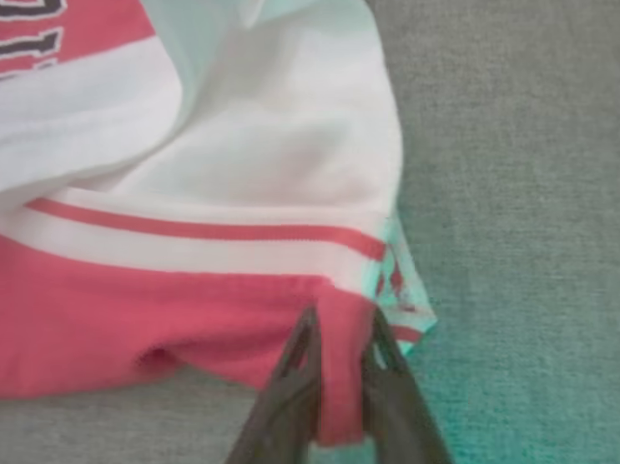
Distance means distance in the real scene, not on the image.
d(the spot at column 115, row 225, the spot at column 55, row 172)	1.9 cm.
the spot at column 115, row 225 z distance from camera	11.5 cm.
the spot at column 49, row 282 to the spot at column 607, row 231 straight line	15.0 cm.
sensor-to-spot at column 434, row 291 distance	10.8 cm.
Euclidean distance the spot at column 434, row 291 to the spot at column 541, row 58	8.3 cm.
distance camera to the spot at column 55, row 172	11.2 cm.
